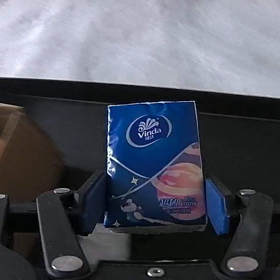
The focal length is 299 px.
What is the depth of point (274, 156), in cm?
24.5
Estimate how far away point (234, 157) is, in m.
0.253
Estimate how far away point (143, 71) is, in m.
0.357
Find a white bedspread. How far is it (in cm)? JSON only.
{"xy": [187, 22], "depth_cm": 39.9}
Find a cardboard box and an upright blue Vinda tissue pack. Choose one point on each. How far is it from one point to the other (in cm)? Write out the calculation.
Cardboard box: at (27, 158), depth ≈ 21.6 cm
Upright blue Vinda tissue pack: at (153, 162), depth ≈ 13.7 cm
Difference across the image ≈ 10.0 cm
Depth difference = 21.6 - 13.7 = 7.9 cm
Total distance = sqrt(difference across the image^2 + depth difference^2) = sqrt(10.0^2 + 7.9^2) = 12.7 cm
